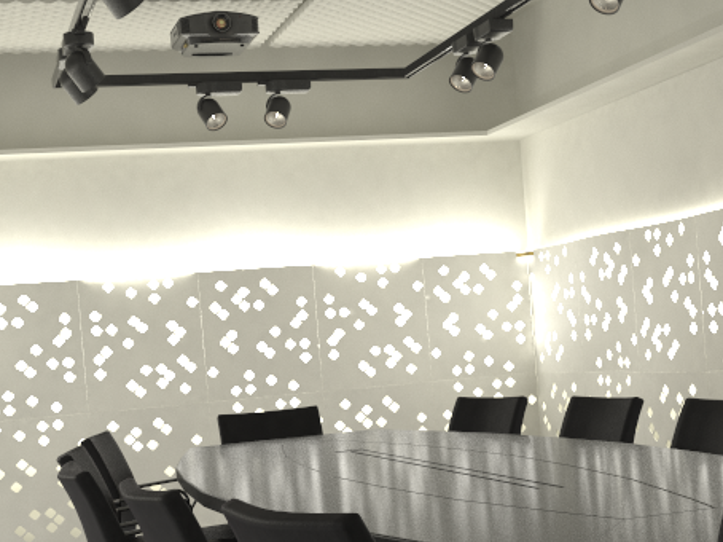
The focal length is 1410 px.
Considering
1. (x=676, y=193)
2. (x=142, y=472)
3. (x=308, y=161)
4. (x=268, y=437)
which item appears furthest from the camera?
(x=308, y=161)

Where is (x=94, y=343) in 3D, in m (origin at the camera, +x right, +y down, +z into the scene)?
(-1.31, 0.36, 6.93)

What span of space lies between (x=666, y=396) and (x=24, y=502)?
10.1 ft

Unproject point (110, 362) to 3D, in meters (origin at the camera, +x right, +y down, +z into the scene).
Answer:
(-1.23, 0.45, 6.94)

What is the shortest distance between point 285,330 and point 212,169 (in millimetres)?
907

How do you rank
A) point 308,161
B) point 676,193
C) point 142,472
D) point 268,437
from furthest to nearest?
point 308,161
point 142,472
point 676,193
point 268,437

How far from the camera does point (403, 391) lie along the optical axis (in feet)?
24.1

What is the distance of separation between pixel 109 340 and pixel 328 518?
503cm

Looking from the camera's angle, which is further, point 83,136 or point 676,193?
point 83,136

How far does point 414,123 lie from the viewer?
25.0 feet

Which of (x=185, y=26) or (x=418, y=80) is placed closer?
(x=185, y=26)

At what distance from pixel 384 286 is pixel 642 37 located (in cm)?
195

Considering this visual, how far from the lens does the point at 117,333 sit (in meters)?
6.97

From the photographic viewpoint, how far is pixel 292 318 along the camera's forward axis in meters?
7.22

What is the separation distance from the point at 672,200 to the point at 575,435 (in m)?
1.84

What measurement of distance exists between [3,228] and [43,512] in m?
1.40

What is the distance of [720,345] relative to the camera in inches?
227

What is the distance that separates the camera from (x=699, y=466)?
320 centimetres

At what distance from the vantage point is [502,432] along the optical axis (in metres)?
5.13

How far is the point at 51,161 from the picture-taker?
7.08 metres

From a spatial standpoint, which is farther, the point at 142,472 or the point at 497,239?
the point at 497,239

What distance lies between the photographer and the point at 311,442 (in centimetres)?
502

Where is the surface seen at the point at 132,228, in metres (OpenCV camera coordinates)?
(-1.15, -0.21, 7.17)
